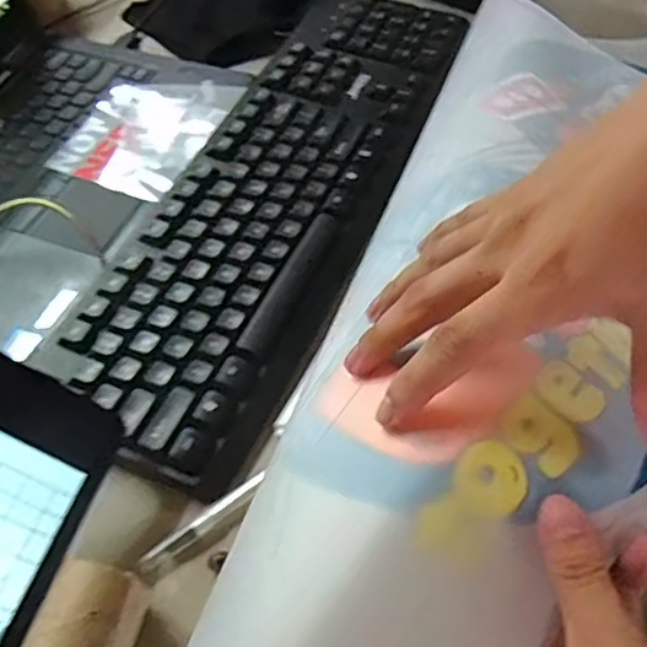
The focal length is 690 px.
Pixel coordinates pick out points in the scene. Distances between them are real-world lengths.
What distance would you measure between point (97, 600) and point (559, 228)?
0.798 feet

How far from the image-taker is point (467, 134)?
41.9 cm

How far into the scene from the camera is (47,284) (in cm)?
45.5

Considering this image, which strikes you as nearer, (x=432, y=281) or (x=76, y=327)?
(x=432, y=281)

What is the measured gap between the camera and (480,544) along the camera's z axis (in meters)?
0.25

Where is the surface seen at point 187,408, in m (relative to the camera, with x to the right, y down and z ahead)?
(-0.074, 0.046, 0.377)

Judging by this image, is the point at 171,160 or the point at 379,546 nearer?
the point at 379,546

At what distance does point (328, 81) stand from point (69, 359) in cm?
28.0

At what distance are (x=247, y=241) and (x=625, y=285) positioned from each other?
253 millimetres

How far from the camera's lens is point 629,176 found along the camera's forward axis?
0.23m

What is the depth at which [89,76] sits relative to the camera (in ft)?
1.88

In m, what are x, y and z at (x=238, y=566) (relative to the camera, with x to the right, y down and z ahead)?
(-0.032, 0.093, 0.266)

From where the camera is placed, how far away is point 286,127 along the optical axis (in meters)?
0.49

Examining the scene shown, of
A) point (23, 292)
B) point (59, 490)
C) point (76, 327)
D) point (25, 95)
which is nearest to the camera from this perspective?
point (59, 490)

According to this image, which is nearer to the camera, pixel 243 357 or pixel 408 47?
pixel 243 357

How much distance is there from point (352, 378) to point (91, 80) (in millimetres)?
401

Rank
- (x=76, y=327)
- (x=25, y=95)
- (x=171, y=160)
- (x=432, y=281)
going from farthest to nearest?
(x=25, y=95) → (x=171, y=160) → (x=76, y=327) → (x=432, y=281)

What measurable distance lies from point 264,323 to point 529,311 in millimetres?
194

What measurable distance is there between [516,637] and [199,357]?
0.734ft

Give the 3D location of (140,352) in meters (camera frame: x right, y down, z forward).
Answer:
(-0.104, 0.017, 0.395)

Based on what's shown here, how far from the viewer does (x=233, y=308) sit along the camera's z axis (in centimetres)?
40.9

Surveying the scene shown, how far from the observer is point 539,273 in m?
0.24

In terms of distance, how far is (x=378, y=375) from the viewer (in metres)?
0.30
